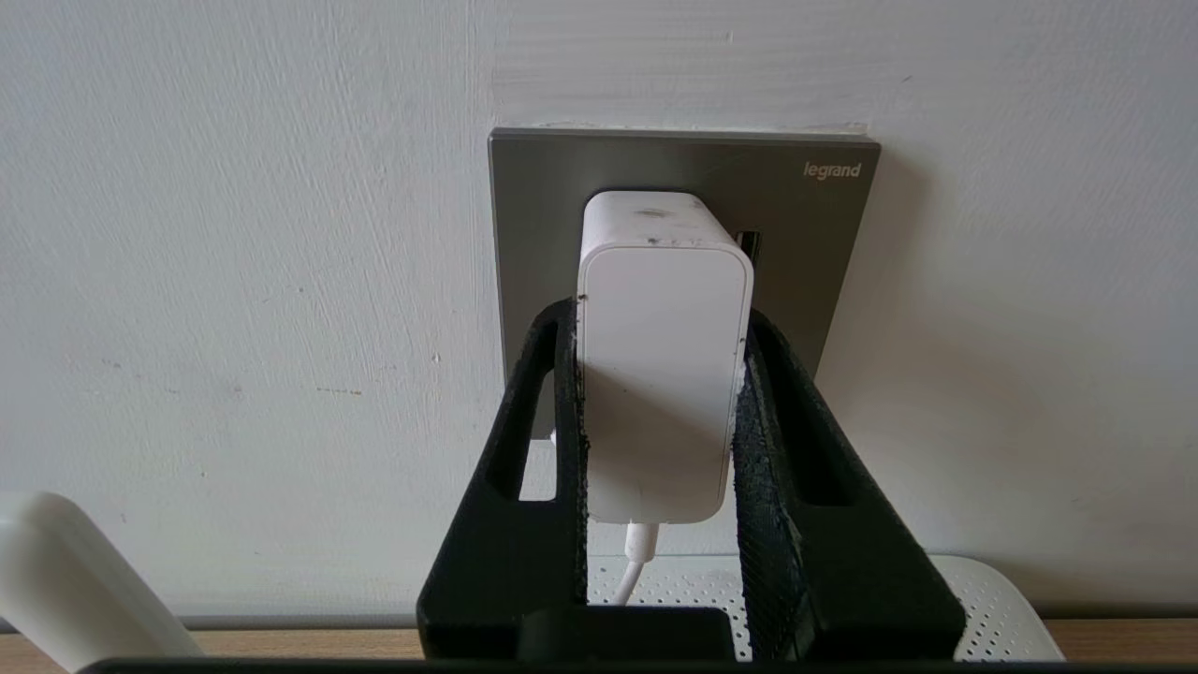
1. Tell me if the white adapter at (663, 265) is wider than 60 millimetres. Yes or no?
no
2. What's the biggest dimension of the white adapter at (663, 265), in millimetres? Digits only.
71
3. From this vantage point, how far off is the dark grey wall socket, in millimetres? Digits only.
141
